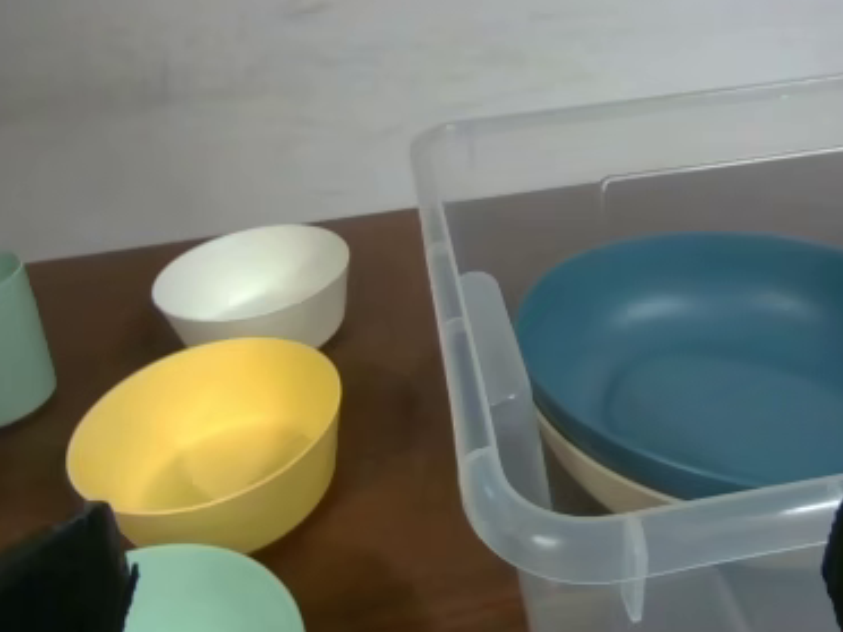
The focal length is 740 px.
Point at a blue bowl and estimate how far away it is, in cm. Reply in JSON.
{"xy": [746, 359], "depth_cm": 36.5}
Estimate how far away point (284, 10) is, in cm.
55.4
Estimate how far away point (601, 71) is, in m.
0.610
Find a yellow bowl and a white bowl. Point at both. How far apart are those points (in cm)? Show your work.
Yellow bowl: at (202, 445), depth: about 37.3 cm
White bowl: at (252, 284), depth: about 49.9 cm
Gap across the image: about 8.2 cm
Depth gap = 49.9 - 37.3 = 12.6 cm
Straight-line distance = sqrt(gap across the image^2 + depth gap^2) = sqrt(8.2^2 + 12.6^2) = 15.0 cm
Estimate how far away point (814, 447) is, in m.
0.312
